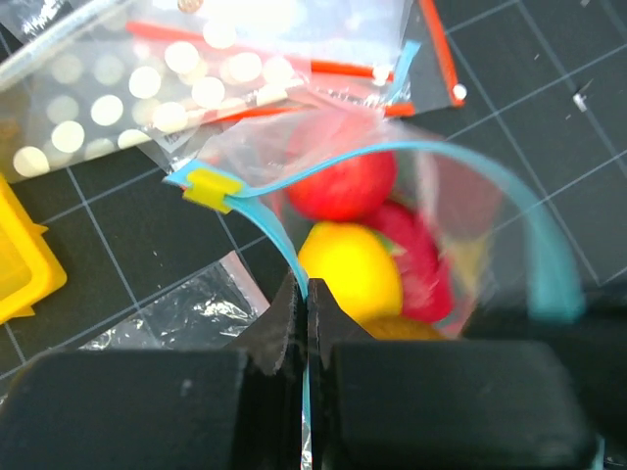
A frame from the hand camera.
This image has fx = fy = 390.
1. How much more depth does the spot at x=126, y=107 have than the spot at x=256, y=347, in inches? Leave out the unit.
10.4
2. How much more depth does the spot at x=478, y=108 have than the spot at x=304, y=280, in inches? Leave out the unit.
11.3
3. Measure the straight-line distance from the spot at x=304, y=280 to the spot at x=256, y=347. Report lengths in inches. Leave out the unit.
2.2
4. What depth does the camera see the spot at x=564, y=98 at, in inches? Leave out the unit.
17.1
